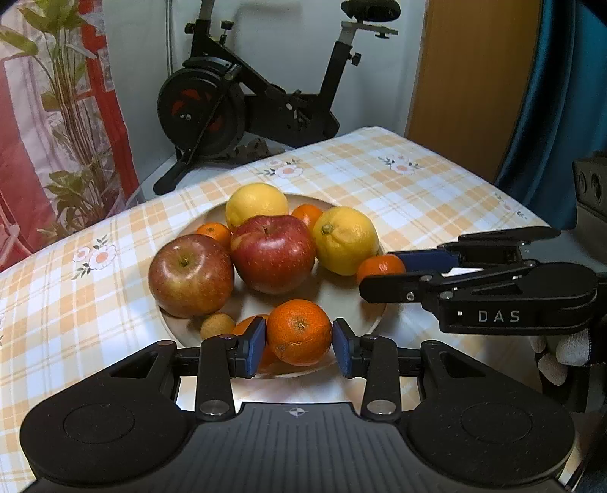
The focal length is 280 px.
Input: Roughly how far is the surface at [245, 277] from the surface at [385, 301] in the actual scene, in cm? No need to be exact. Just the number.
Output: 10
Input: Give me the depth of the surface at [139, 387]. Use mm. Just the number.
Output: 61
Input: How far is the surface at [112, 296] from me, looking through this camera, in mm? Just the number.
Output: 233
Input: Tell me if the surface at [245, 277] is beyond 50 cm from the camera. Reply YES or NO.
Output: NO
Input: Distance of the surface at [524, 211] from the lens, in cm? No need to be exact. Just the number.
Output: 34
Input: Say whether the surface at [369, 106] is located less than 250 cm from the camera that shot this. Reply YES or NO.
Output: YES
